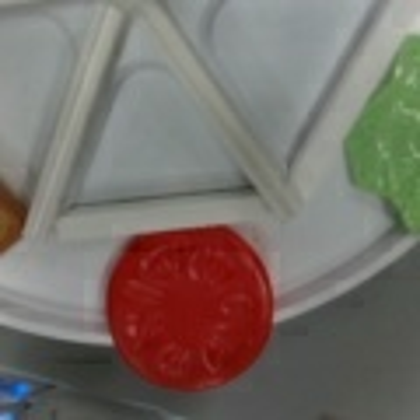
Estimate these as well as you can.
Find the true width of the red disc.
~62 mm

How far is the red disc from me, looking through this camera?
~204 mm

